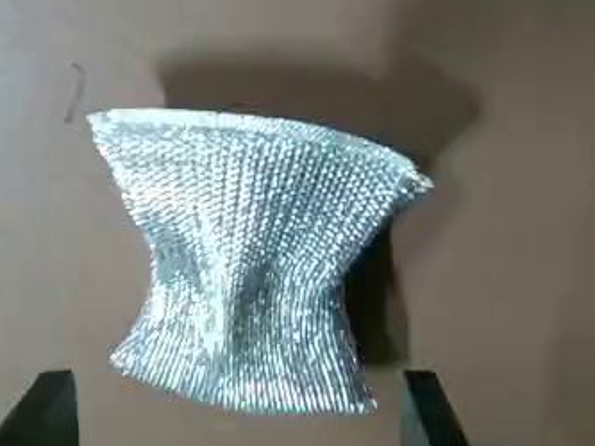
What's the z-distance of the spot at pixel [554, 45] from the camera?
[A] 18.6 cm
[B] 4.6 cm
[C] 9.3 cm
A
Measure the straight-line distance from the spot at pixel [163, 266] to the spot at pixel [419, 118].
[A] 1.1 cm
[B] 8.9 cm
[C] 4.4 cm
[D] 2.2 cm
B
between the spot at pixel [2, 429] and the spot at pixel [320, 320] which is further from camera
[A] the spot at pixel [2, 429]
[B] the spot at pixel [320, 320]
B
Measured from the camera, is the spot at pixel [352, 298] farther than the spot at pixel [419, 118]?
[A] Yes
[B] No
A
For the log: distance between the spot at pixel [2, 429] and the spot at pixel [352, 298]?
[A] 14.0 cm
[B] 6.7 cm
A
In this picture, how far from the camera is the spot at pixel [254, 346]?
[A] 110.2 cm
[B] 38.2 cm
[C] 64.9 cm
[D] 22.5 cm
D
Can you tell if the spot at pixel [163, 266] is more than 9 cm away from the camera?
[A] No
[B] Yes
B
